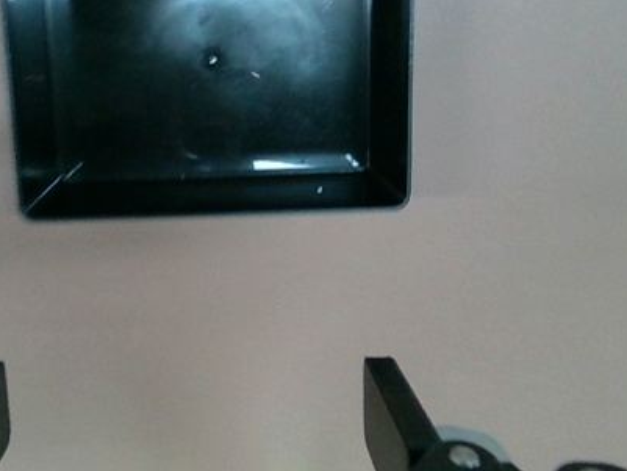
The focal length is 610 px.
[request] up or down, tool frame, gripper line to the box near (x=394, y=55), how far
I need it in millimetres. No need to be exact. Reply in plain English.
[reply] In the tool frame, the up-or-down offset from the tool line to the box near (x=394, y=55) is 98 mm up.
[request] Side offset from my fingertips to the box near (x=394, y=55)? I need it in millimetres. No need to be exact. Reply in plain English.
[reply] I need to move sideways to line up with the box near (x=394, y=55), and the move is 157 mm to the right.
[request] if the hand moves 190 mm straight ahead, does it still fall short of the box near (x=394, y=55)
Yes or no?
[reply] Yes.
